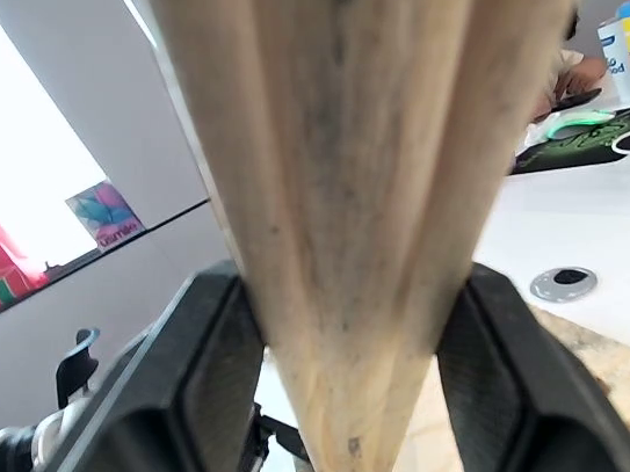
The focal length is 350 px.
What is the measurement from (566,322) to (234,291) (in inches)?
11.43

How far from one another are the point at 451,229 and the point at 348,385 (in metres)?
0.053

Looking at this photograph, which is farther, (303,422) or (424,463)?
(424,463)

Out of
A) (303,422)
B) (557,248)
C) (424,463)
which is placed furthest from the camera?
(557,248)

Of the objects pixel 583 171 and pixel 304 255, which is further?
pixel 583 171

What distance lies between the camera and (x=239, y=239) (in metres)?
0.063

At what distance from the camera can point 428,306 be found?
0.070 m

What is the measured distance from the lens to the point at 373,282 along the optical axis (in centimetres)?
6.6

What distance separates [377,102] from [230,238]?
34mm

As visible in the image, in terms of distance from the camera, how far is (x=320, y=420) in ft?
0.346

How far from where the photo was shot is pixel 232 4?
44mm

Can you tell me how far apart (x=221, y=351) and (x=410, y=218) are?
0.133 ft

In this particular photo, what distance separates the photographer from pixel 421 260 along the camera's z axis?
0.063 m

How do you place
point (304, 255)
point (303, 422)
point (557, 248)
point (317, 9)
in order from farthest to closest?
point (557, 248)
point (303, 422)
point (304, 255)
point (317, 9)

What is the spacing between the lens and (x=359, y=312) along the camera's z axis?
0.233 ft

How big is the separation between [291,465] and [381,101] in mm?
340

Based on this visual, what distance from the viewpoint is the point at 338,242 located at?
0.201ft

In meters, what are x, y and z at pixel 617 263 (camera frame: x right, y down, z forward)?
(0.295, 0.027, 0.323)

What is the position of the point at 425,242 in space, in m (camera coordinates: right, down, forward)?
(0.020, 0.001, 0.061)

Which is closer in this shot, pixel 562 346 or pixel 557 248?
pixel 562 346

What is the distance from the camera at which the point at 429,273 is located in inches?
2.55

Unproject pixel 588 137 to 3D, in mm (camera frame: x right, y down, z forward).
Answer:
(526, -190, 649)
